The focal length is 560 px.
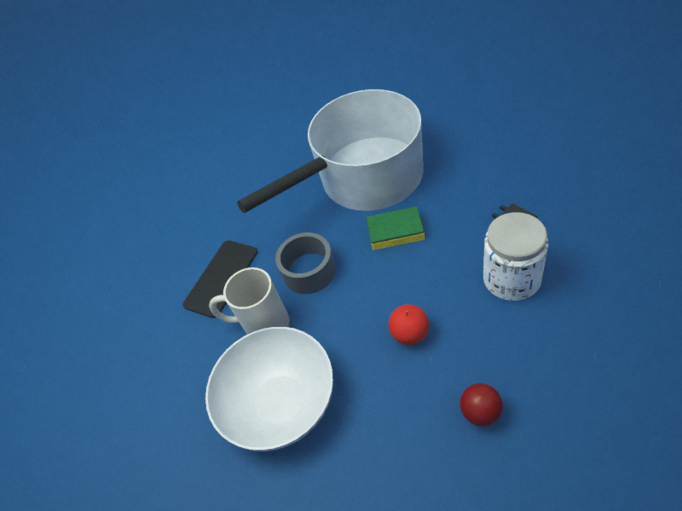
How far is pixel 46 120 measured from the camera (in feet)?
4.497

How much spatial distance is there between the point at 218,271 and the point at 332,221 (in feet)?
0.717

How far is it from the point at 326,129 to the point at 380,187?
0.598 ft

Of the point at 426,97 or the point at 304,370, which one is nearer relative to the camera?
the point at 304,370

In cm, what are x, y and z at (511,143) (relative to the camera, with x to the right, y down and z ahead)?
(31.9, -21.0, 104.1)

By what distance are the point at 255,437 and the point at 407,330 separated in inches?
10.18

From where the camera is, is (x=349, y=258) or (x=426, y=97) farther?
(x=426, y=97)

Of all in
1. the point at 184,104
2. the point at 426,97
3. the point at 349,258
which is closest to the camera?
the point at 349,258

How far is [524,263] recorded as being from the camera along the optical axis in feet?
2.507

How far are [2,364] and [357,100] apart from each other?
2.547 ft

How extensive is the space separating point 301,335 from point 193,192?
0.458 meters

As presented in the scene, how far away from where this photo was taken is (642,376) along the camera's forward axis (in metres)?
0.740

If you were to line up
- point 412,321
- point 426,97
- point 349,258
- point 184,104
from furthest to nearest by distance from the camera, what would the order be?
point 184,104, point 426,97, point 349,258, point 412,321

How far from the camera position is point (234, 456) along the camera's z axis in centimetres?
77.3

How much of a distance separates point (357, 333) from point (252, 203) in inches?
10.27

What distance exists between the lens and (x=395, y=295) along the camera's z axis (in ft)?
2.900

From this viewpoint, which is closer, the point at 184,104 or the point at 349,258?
the point at 349,258

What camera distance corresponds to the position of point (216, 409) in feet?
2.548

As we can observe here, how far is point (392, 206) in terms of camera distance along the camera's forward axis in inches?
39.34

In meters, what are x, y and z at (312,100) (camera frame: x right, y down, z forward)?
(-0.063, -0.344, 1.230)

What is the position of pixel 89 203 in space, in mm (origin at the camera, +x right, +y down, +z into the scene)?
(-523, -109, 1154)

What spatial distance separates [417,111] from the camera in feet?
3.178

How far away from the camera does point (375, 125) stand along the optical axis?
108.9cm
